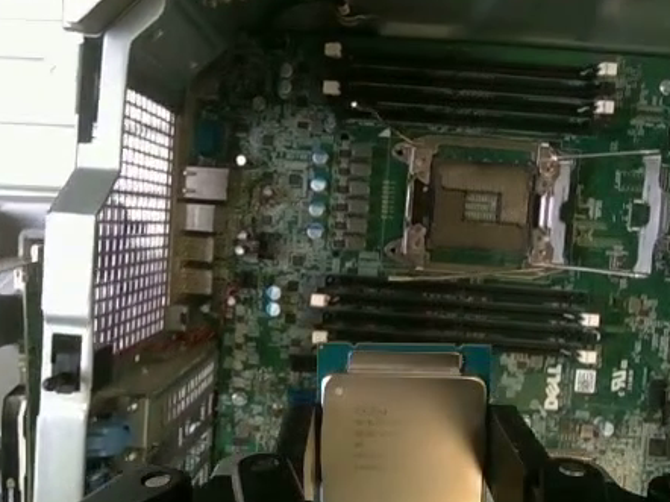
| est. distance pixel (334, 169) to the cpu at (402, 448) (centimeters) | 22.6 |
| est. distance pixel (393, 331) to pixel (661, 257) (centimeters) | 15.9 |
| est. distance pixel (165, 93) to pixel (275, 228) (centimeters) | 9.7 |
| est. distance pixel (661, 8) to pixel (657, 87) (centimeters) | 7.7 |
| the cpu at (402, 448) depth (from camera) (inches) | 5.4 |
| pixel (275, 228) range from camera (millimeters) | 346 |
